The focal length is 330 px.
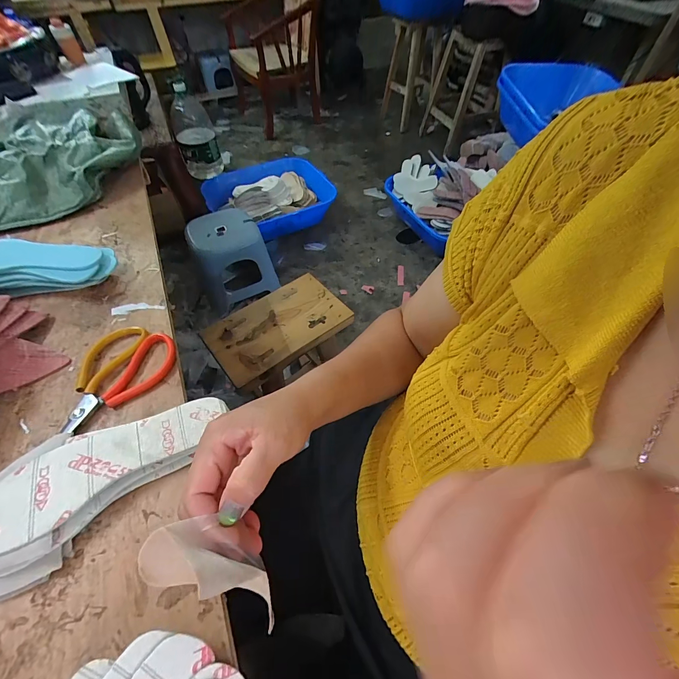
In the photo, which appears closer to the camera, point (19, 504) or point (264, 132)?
point (19, 504)

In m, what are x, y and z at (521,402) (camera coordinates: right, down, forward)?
(0.112, 0.038, 0.202)

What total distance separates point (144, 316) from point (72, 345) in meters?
0.09

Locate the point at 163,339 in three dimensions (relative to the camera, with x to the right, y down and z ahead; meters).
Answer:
(-0.228, 0.000, 0.427)

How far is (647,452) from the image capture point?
0.16m

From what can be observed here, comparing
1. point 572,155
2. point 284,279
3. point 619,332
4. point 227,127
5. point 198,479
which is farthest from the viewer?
point 227,127

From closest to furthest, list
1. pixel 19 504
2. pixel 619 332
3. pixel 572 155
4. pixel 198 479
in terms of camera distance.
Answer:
pixel 619 332, pixel 572 155, pixel 198 479, pixel 19 504

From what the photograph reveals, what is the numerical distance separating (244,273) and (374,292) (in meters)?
0.56

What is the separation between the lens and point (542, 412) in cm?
19.2

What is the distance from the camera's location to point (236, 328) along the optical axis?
778 millimetres

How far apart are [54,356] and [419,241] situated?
61.92 inches

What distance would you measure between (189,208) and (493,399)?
1.70 metres

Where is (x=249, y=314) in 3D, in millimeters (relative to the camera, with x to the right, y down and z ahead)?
(-221, -62, 809)

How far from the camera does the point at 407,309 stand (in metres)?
0.38

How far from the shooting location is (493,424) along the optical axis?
20.8 centimetres

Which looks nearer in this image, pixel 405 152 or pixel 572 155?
pixel 572 155

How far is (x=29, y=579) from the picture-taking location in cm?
27.4

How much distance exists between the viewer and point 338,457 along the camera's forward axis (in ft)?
1.47

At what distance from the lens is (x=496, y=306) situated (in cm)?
21.6

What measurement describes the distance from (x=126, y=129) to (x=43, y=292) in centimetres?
40.9

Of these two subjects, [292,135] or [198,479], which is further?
[292,135]

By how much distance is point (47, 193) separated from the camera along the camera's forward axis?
0.62m

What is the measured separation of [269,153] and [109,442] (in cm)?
244.6
